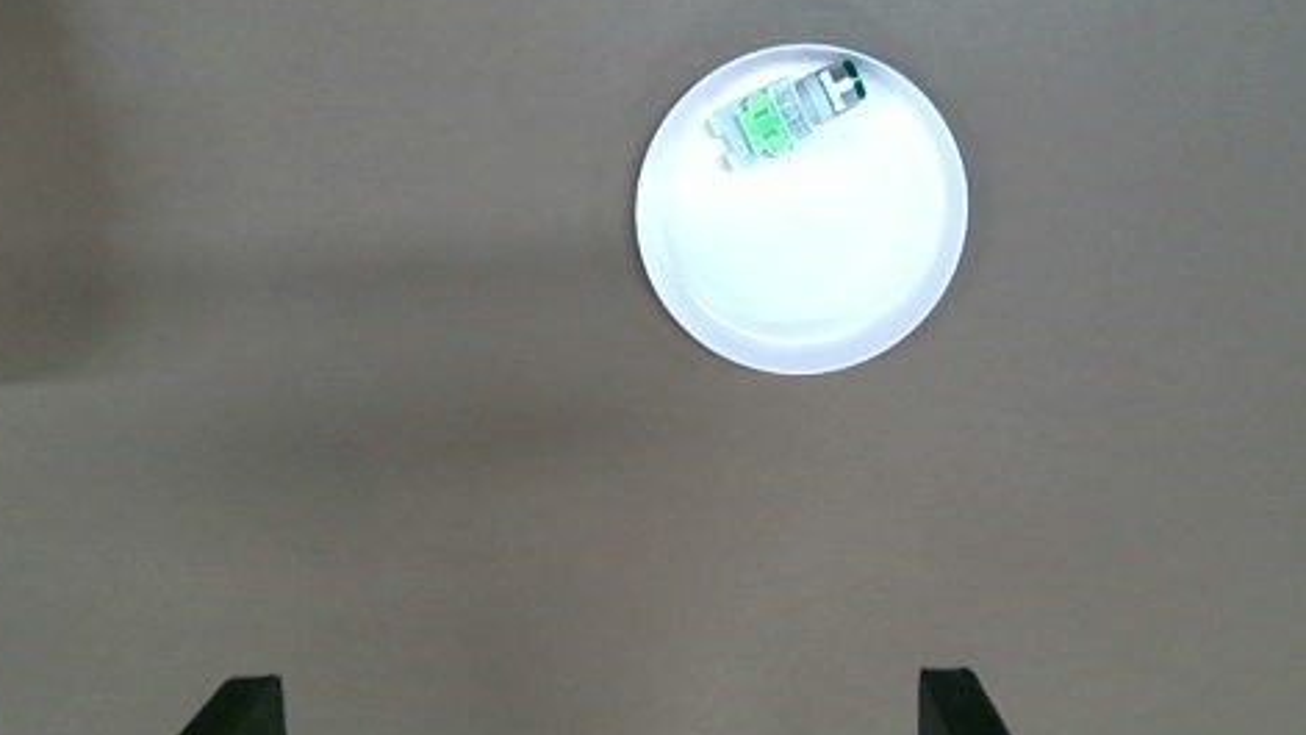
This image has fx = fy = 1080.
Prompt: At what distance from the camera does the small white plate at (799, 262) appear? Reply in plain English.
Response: In camera coordinates, the small white plate at (799, 262) has a depth of 62 centimetres.

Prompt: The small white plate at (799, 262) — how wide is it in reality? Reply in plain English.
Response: From the image, the width of the small white plate at (799, 262) is estimated at 18 centimetres.

